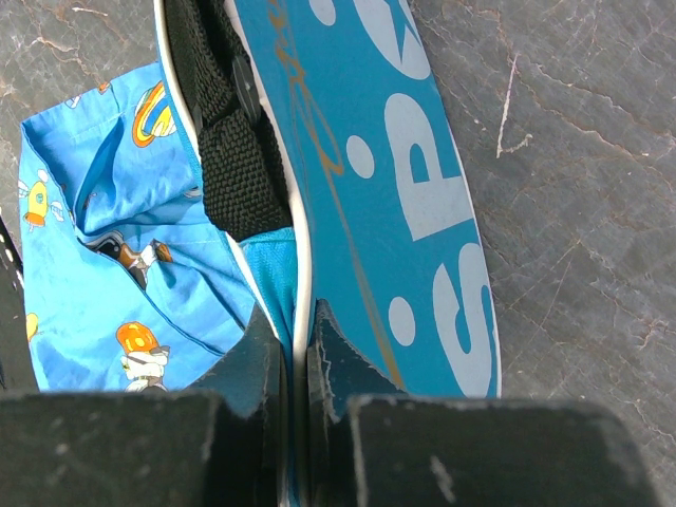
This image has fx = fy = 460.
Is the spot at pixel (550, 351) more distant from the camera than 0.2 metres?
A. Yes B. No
A. Yes
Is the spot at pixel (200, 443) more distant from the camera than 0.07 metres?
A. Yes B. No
B. No
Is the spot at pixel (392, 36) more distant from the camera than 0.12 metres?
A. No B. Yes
B. Yes
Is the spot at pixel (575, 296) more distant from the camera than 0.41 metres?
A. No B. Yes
A. No
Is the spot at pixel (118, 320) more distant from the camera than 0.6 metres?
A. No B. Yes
A. No
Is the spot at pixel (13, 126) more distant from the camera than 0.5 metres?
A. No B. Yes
A. No
